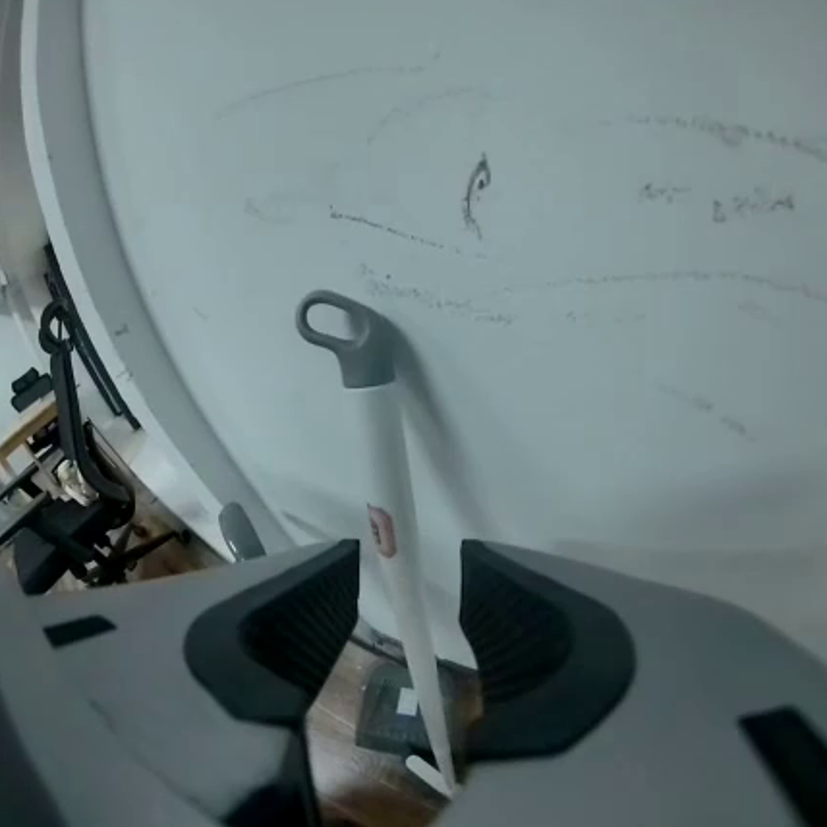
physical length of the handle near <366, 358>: 48 mm
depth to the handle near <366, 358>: 116 mm
